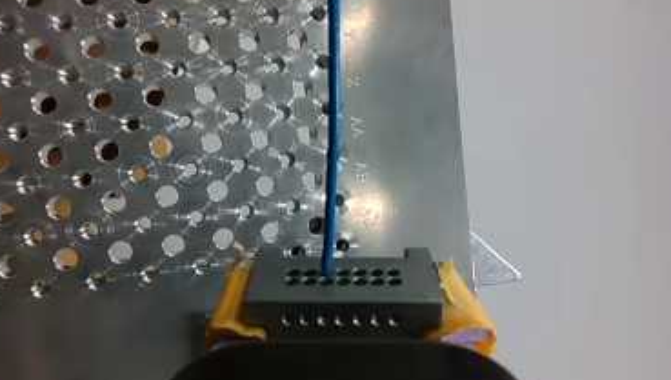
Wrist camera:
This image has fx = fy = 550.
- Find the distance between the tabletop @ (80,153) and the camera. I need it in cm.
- Around 21.2 centimetres.
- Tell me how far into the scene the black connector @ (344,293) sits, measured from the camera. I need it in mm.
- The depth is 111 millimetres.
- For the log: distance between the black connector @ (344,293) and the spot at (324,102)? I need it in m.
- Close to 0.137 metres.
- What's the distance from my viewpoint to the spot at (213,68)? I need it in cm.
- Somewhere near 22.4 centimetres.
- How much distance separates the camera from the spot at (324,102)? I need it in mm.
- 235 millimetres, roughly.
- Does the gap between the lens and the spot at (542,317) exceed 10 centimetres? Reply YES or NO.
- YES
